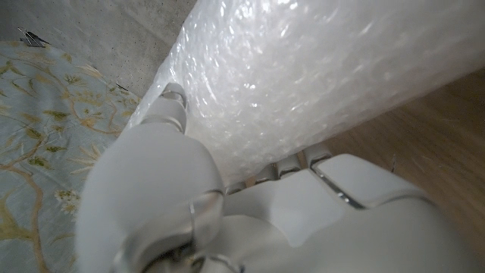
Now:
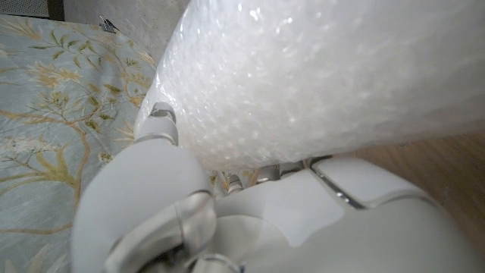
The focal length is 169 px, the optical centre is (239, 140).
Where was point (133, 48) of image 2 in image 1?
[72, 63]
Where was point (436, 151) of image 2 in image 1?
[382, 124]
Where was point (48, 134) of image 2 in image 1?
out of view
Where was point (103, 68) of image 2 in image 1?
[37, 92]
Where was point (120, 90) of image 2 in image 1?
[67, 114]
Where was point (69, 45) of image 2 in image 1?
out of view
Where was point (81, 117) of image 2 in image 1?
[21, 156]
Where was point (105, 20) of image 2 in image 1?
[27, 33]
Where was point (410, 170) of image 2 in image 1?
[366, 144]
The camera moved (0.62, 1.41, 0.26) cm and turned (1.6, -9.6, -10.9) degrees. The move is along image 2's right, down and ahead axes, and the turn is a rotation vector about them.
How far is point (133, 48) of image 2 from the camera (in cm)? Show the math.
Same point in image 1: (72, 63)
Lens distortion: small, but non-square pixels can throw off triangulation
Depth by eye ≈ 76.5 cm
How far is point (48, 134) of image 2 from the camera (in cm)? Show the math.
Same point in image 1: out of view, so can't triangulate
Depth by eye ≈ 38.0 cm
